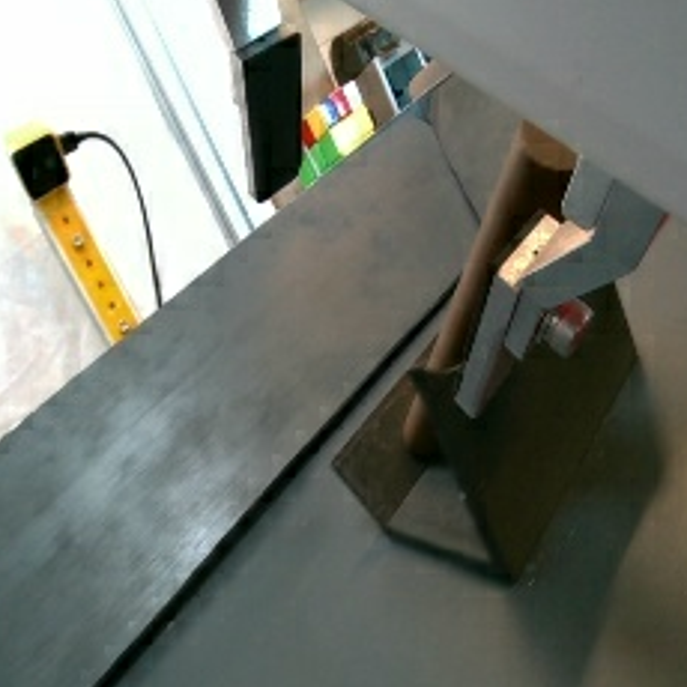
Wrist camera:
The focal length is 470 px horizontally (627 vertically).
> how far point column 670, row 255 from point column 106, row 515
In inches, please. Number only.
16.2
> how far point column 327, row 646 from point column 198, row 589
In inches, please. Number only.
6.3
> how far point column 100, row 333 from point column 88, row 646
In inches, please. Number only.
11.8
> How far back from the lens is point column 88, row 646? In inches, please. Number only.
12.1
